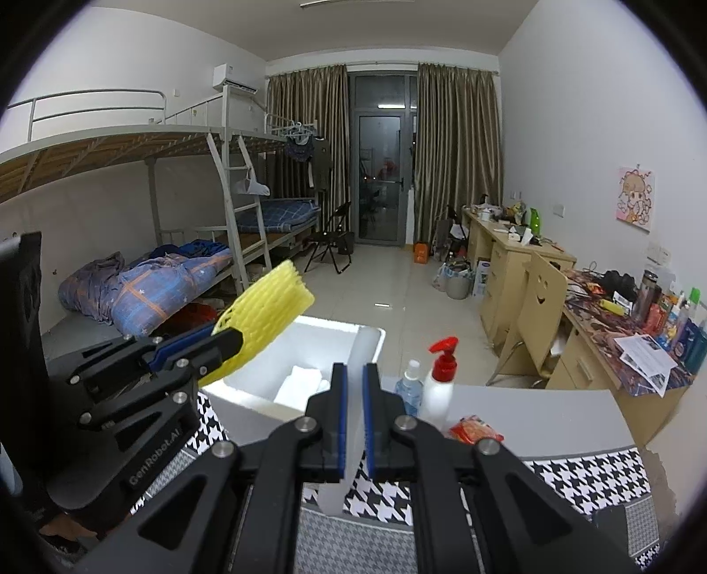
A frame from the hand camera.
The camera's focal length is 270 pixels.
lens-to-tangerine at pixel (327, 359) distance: tangerine not visible
estimated depth of the white foam box at pixel (340, 331): 14.3 inches
viewer distance to the yellow sleeve: 6.4 inches
camera range to the red packet: 13.8 inches
the surface at (372, 129) to the surface at (216, 89) dist: 85.4 inches
